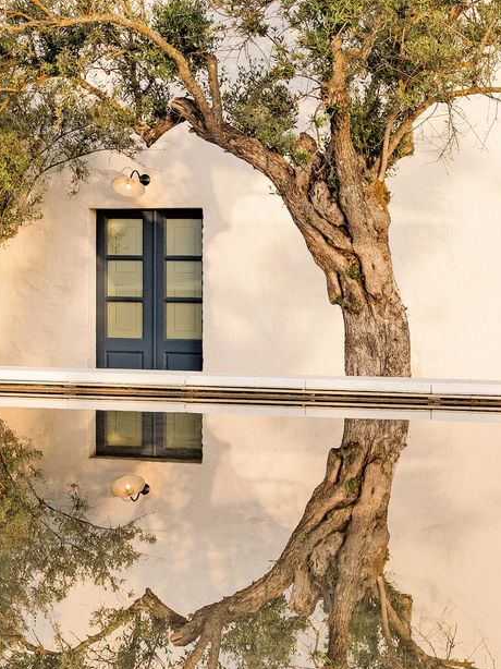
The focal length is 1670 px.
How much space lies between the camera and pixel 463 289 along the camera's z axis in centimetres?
1671

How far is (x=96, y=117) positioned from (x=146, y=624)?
27.8 feet

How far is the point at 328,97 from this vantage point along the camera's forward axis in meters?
13.8

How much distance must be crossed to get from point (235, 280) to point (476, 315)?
244 cm

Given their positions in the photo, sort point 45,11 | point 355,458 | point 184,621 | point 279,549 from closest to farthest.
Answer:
1. point 184,621
2. point 279,549
3. point 355,458
4. point 45,11

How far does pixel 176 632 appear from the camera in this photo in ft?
21.6

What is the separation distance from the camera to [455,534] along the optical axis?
8722mm

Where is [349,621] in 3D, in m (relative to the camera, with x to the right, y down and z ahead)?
(0.39, 1.14, 6.77)

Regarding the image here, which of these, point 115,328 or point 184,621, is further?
point 115,328

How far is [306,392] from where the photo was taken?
14685mm

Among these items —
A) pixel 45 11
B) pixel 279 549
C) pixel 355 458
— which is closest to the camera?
pixel 279 549

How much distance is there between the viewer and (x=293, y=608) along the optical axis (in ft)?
22.9

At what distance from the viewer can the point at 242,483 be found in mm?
10229

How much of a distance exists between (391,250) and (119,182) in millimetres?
2833

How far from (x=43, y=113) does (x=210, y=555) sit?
878cm

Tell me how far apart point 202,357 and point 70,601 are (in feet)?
34.0

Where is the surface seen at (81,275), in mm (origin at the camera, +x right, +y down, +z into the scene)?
(-1776, -620, 17437)

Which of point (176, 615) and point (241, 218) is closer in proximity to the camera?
point (176, 615)

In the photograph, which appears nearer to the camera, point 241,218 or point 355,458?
point 355,458

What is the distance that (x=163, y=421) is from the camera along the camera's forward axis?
13.4 metres

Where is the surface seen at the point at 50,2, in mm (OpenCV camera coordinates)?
(-1671, -2777, 13771)

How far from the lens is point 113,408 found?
1429 cm

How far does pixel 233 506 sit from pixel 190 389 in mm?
5735
